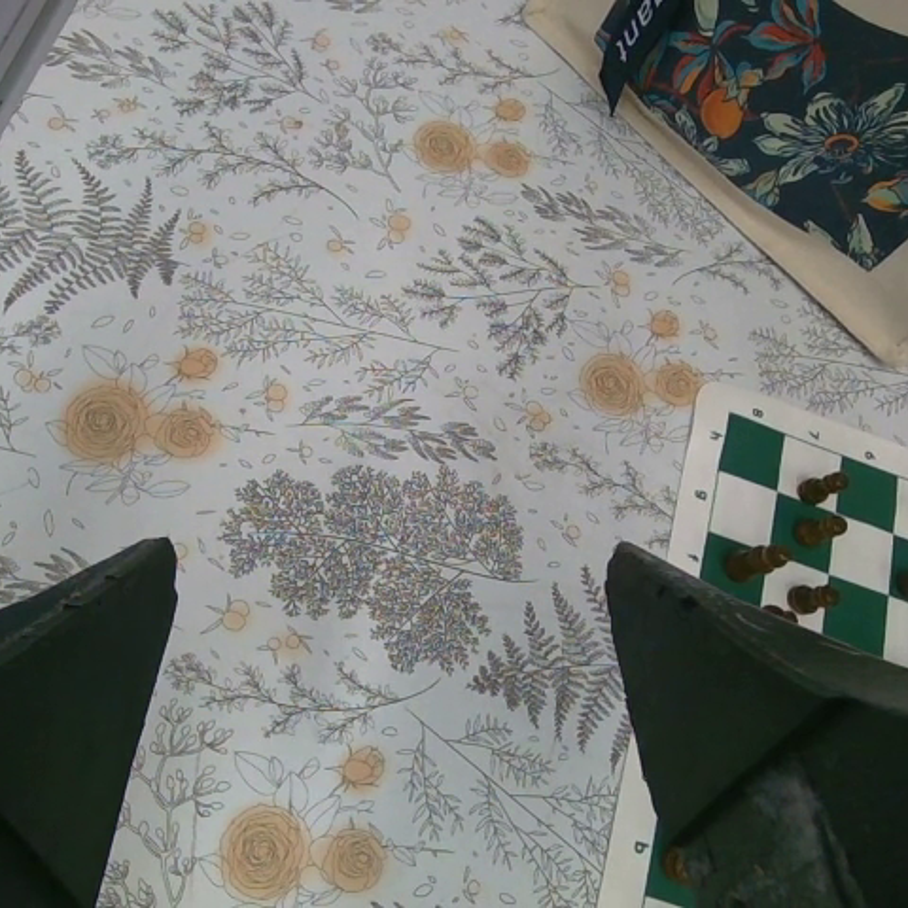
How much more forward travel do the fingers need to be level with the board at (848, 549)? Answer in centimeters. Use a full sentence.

The gripper's remaining advance to be level with the board at (848, 549) is 15.1 cm.

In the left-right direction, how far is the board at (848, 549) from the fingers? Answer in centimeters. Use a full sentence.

Seen from the wrist camera, the board at (848, 549) is offset from the fingertips by 25.8 cm to the right.

